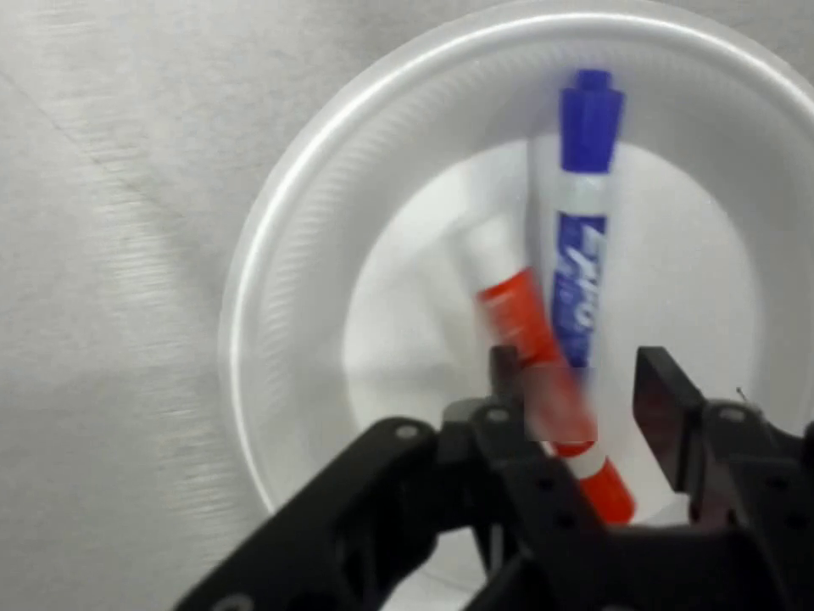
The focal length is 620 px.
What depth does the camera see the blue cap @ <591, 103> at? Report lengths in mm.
171 mm

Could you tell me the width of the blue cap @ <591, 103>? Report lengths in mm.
16 mm

